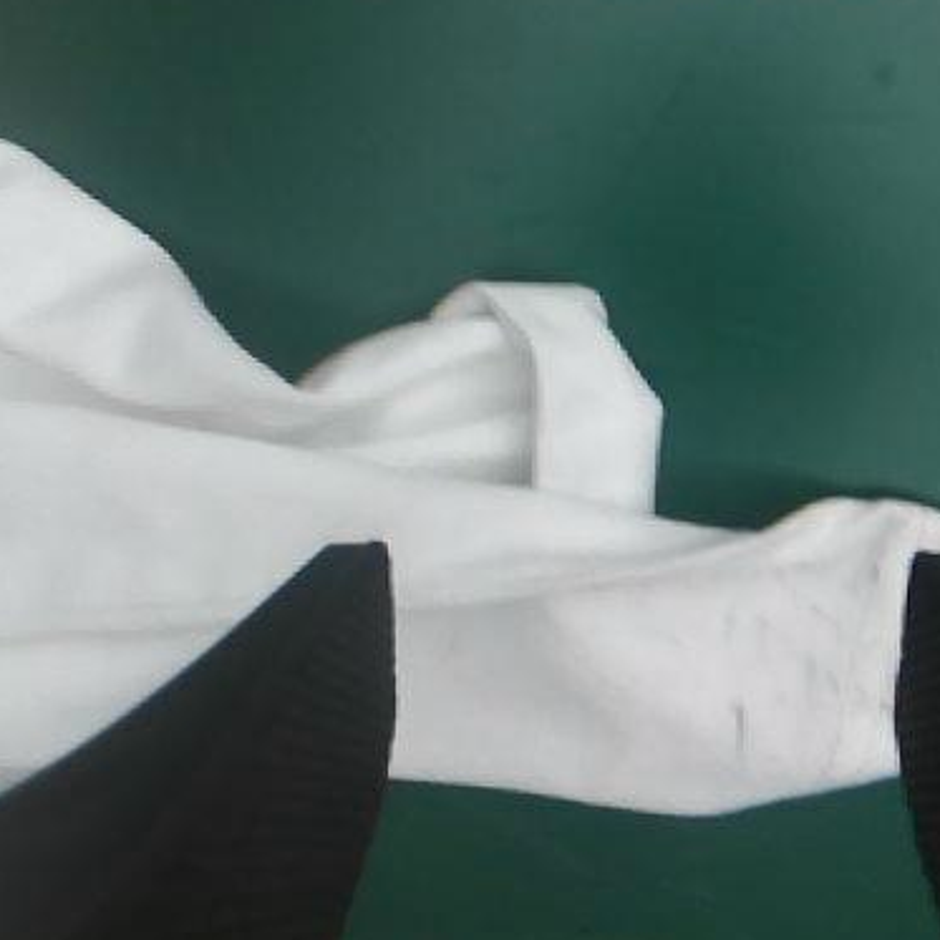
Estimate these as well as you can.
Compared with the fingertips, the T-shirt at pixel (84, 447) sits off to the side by 0.104m left.
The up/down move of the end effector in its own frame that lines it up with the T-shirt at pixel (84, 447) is 0.034m down.
